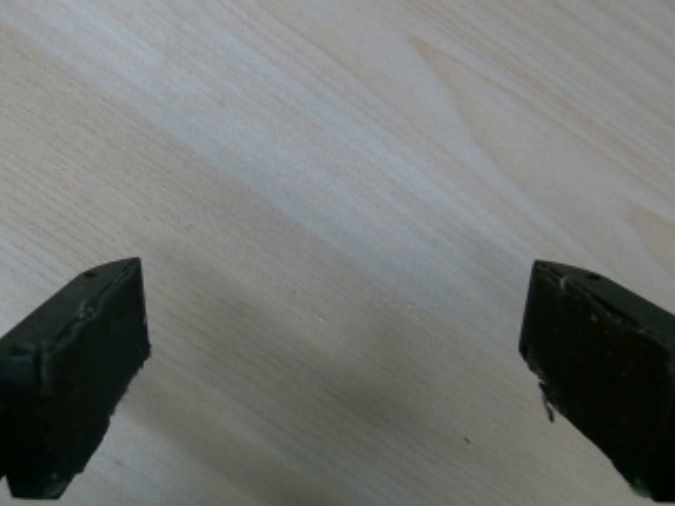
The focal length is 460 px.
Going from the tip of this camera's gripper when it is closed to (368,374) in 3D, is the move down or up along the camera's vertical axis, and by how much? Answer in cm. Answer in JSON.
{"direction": "down", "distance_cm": 2.7}

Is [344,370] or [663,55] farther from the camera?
[663,55]

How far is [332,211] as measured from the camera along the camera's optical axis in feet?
0.43

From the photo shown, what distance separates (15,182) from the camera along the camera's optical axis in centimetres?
11.1

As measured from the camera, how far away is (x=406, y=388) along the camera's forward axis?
0.425 ft

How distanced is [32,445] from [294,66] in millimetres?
115

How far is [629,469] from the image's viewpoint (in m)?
0.07

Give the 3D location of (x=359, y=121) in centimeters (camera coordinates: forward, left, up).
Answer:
(13.8, -0.6, 3.9)

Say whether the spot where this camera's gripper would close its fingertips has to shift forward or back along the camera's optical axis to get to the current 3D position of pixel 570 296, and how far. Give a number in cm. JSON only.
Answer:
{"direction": "back", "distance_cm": 3.1}

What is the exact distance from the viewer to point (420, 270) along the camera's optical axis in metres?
0.14

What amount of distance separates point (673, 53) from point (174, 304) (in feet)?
0.61

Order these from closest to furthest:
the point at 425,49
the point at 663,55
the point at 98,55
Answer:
the point at 98,55 → the point at 425,49 → the point at 663,55

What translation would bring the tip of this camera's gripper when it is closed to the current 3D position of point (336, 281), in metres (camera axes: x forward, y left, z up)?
(0.017, -0.001, -0.002)

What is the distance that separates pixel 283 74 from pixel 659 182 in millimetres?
127

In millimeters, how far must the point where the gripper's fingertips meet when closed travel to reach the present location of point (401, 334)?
32

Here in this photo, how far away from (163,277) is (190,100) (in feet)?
0.17

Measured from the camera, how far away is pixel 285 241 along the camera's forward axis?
0.13 metres

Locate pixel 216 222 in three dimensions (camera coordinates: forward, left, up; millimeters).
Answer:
(124, 33, 8)

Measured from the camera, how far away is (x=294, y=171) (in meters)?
0.13

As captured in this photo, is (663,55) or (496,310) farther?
(663,55)

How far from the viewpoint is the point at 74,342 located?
63 mm

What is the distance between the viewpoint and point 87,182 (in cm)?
11.6

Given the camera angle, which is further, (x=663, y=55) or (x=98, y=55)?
(x=663, y=55)

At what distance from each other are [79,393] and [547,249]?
13.3 cm

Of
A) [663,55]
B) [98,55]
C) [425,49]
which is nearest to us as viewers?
[98,55]

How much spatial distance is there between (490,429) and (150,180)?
0.12 m

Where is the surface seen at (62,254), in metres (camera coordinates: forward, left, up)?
(0.112, 0.071, 0.000)
